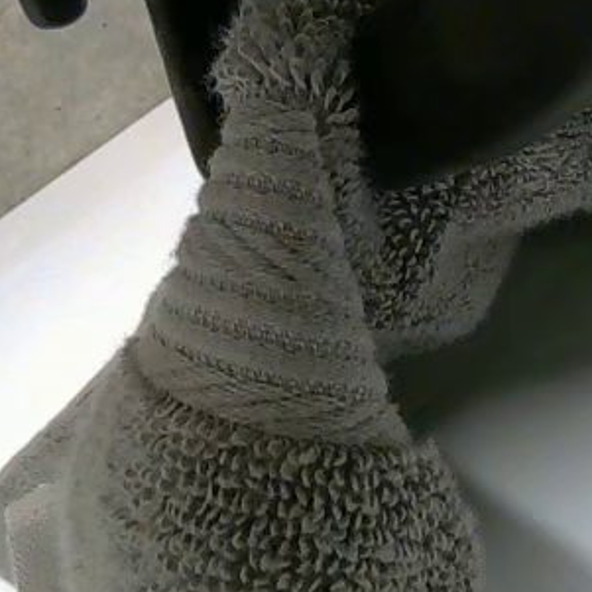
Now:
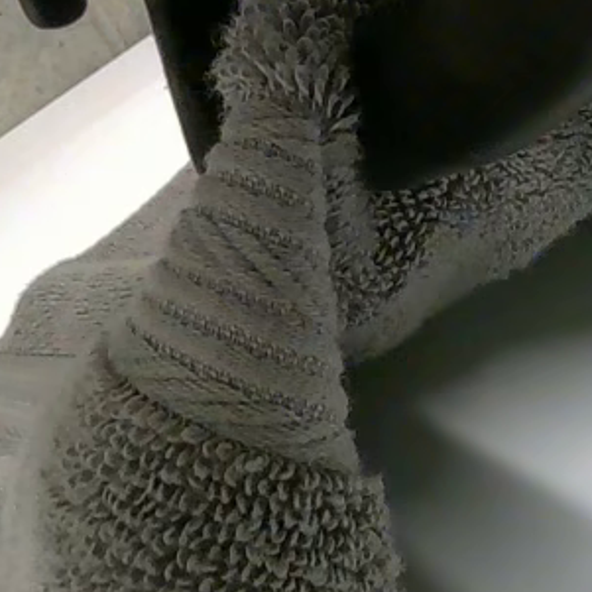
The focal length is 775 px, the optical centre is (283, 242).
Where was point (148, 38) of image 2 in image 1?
hidden
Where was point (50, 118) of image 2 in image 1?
[151, 126]
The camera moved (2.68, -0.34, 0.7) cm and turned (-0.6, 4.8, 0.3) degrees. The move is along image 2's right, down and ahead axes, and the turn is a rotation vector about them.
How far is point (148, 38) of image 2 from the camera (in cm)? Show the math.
In image 1: hidden, so can't triangulate
Depth ~ 74.0 cm
